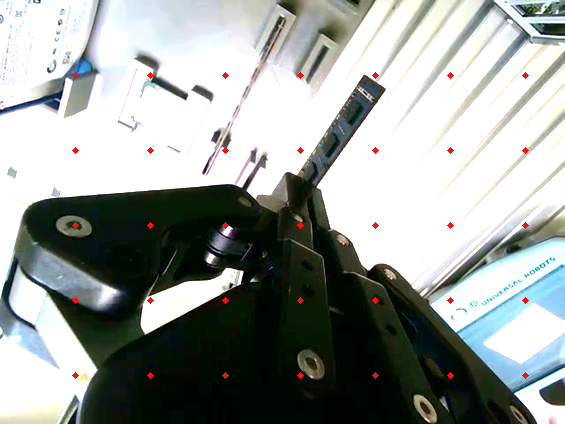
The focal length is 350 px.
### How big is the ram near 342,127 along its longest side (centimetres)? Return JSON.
{"value_cm": 4.8}

